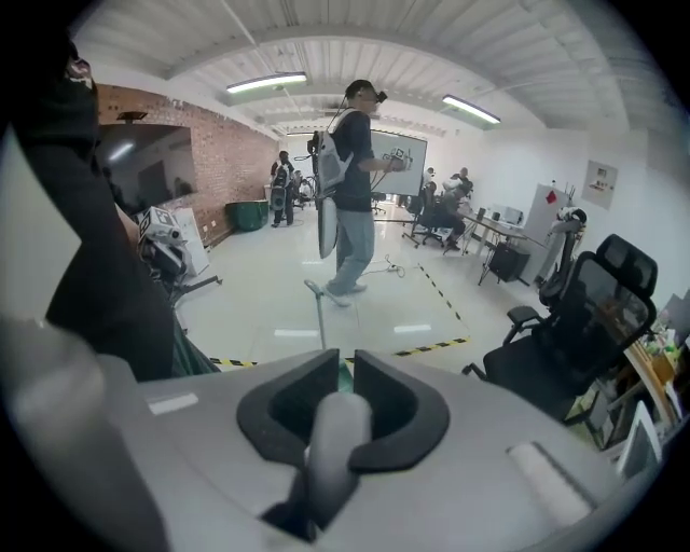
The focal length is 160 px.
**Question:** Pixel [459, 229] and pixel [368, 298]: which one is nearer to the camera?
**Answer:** pixel [368, 298]

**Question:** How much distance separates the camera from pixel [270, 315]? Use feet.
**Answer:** 4.3

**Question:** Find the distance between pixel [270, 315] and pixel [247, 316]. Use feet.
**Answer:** 0.7

